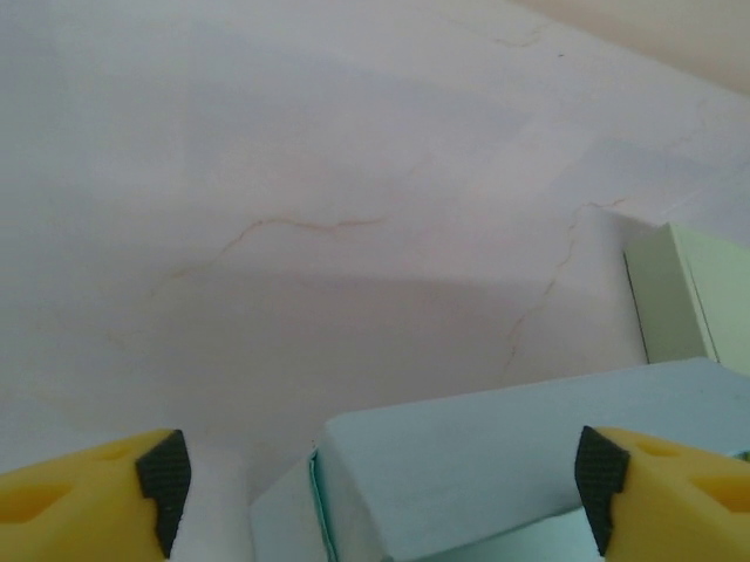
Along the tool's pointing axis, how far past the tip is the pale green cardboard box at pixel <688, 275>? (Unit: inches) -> Something like 8 in.
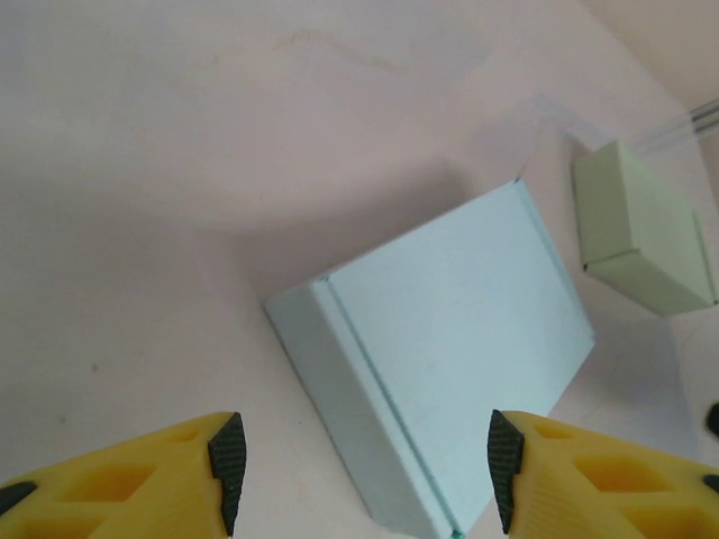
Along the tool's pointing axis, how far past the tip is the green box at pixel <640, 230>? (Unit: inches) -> Something like 10 in.
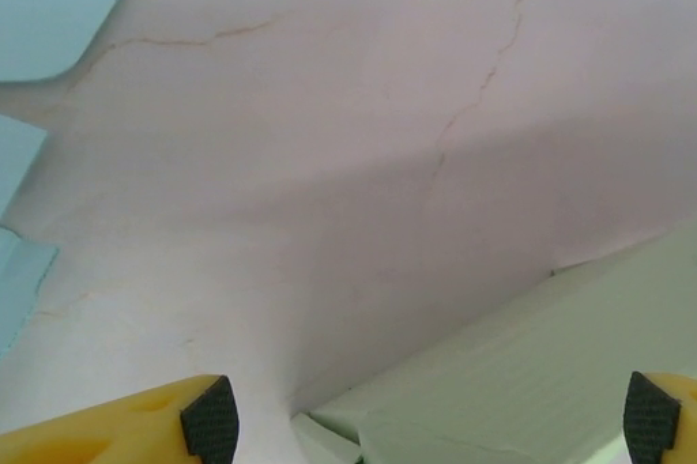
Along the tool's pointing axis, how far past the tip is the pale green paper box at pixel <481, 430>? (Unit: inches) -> Something like 1 in.
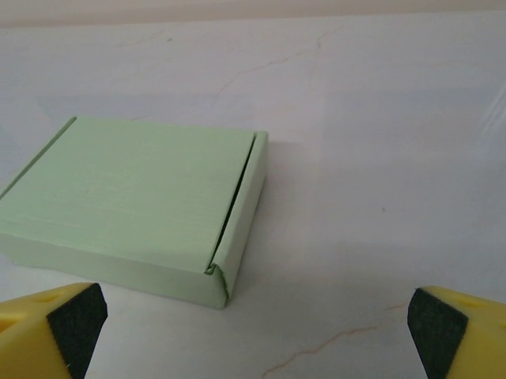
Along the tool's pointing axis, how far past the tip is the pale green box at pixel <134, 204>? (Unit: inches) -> Something like 3 in.
